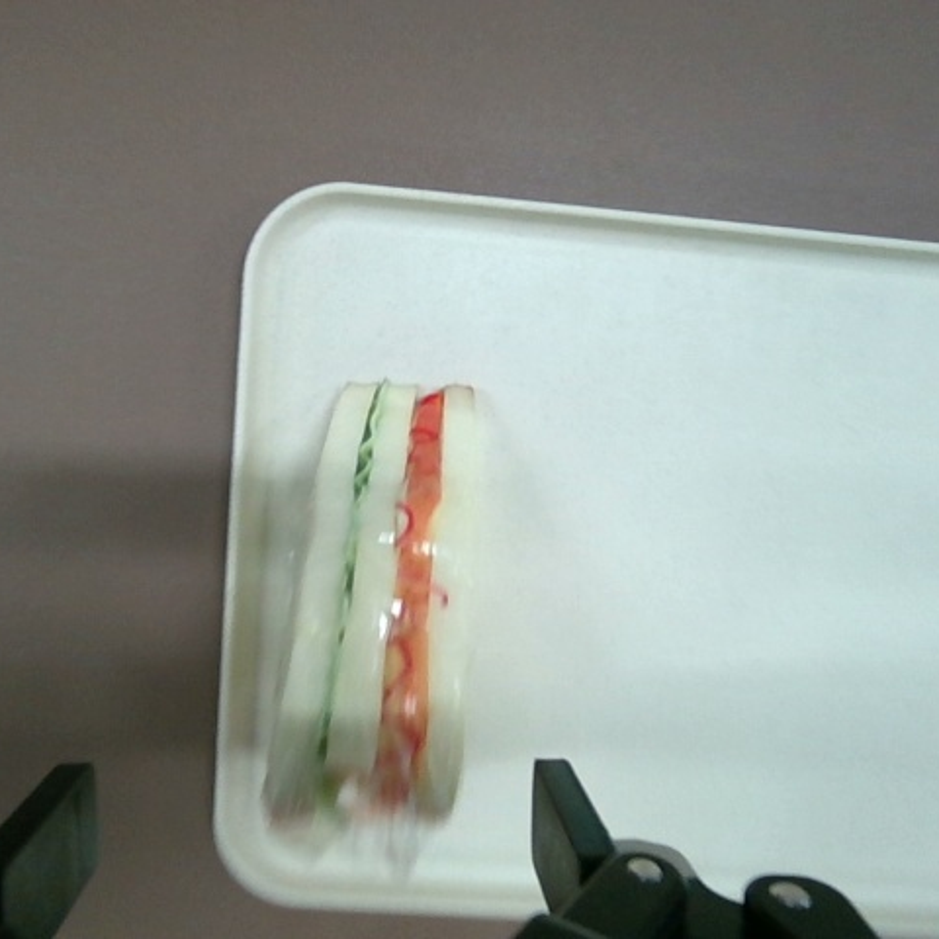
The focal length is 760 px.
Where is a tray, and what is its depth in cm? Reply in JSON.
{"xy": [761, 556], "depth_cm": 29.7}
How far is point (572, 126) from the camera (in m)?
0.28
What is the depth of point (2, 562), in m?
0.28
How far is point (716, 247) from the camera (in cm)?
28.5
